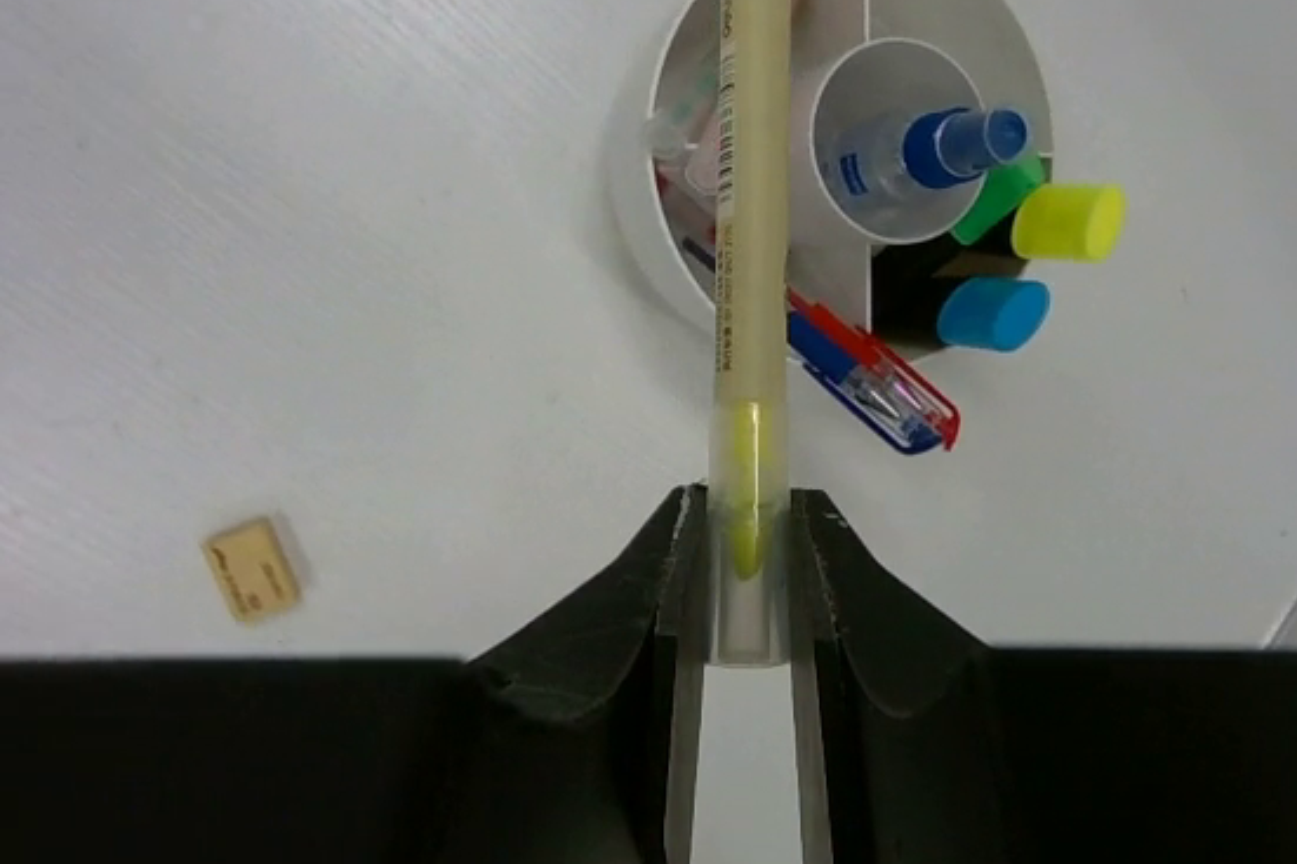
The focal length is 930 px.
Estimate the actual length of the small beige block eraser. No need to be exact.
Approx. 3 centimeters
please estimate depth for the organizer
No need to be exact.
Approx. 32 centimeters
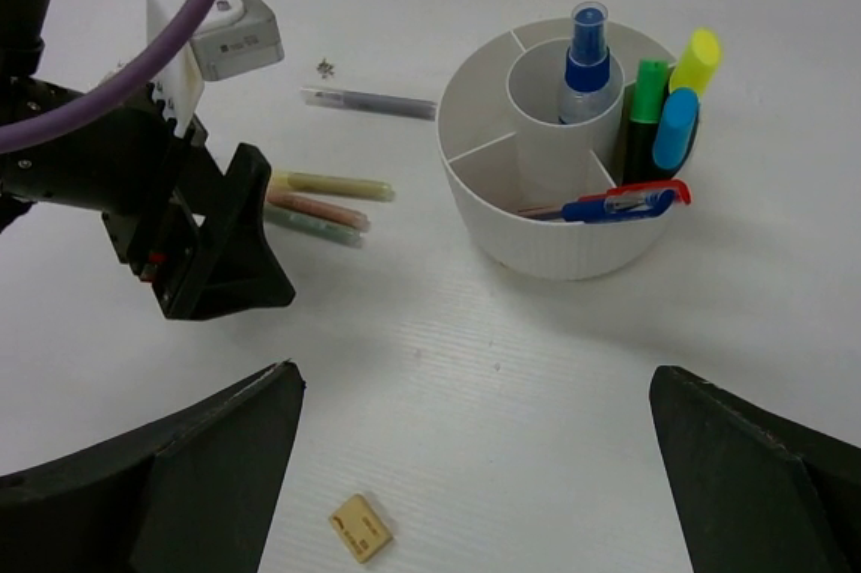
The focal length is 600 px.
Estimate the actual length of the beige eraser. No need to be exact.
Approx. 3 centimeters
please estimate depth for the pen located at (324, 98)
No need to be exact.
Approx. 48 centimeters
